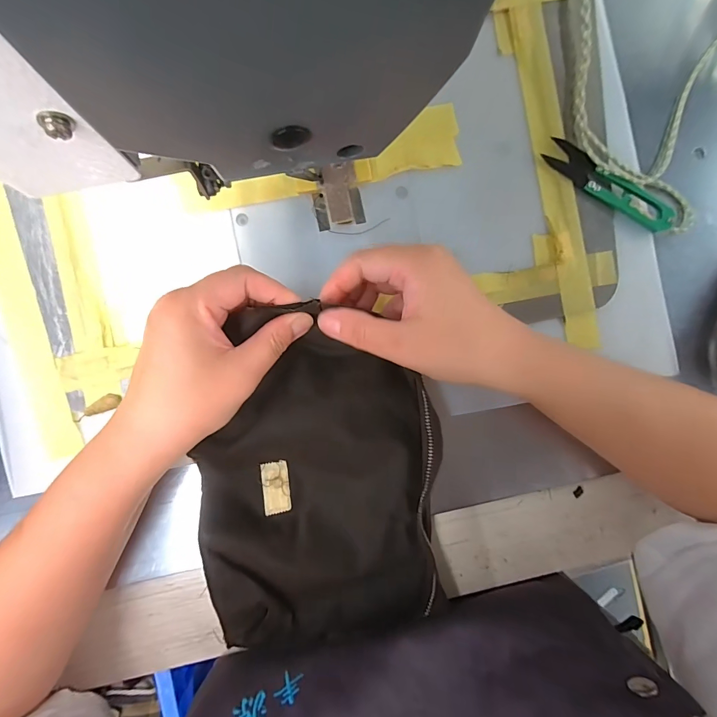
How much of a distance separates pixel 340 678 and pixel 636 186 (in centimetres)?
38.2

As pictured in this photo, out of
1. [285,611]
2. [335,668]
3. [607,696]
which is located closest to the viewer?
[607,696]

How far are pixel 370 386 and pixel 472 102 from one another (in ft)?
0.73

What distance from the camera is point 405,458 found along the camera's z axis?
24.8 centimetres

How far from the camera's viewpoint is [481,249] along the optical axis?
0.27 m

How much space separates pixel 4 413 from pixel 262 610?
0.22m

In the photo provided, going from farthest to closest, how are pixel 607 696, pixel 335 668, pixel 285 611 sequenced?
pixel 285 611 → pixel 335 668 → pixel 607 696

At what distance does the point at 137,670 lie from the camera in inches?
10.11

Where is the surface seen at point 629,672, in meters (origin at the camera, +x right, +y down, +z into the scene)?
(0.139, 0.162, 0.189)

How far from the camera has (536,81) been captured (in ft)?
0.92

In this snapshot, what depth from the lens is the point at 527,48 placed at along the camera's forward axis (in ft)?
0.91

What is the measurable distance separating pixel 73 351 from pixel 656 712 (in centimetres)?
38.0

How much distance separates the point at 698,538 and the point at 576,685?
0.13 m

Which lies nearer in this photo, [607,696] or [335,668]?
[607,696]

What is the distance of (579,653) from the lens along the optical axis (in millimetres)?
195

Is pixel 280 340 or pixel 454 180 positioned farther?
pixel 454 180

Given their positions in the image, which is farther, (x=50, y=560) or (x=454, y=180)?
(x=454, y=180)

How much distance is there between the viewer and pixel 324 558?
253 millimetres

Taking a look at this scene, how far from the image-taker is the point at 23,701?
203 millimetres

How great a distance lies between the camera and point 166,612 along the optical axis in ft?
0.85

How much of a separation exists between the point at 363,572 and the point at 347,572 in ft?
0.04

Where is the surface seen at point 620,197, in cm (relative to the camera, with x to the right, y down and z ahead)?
(19.4, -11.9, 27.9)

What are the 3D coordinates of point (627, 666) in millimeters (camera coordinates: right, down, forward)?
(140, 162, 192)
